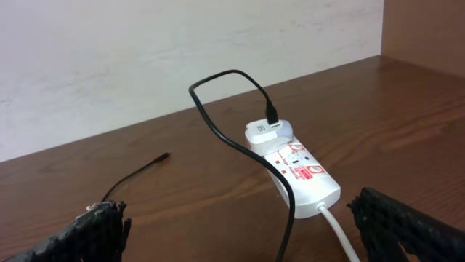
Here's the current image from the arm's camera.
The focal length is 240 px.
How far forward is the white adapter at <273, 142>, measured from the fingertips along where the gripper points? No need to be exact.
=> 0.23 metres
what's the side-to-side gap from the fingers to the white adapter
No need to be exact.
=> right by 0.06 metres
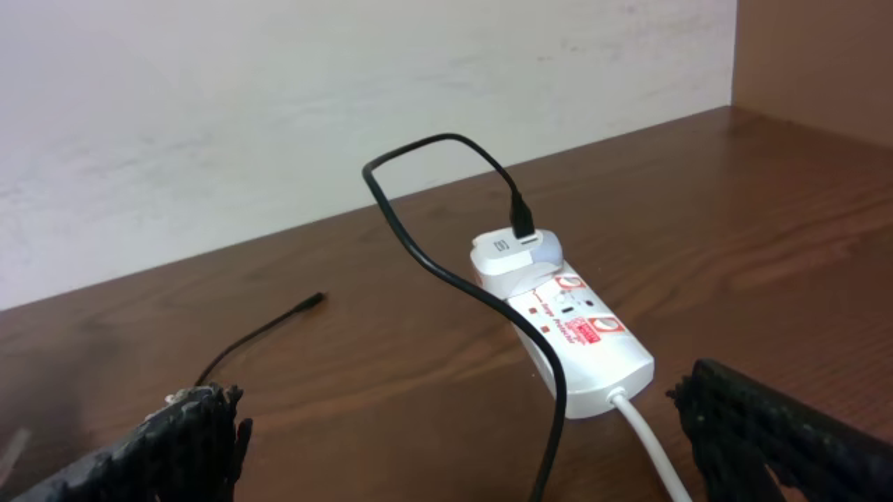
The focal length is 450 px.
How far forward is the white adapter at <525, 272>, measured from the fingertips along where the gripper points? No need to be exact.
=> 0.23 metres
what's the side-to-side gap from the fingers to the white adapter at <525, 272>
No need to be exact.
=> right by 0.06 metres
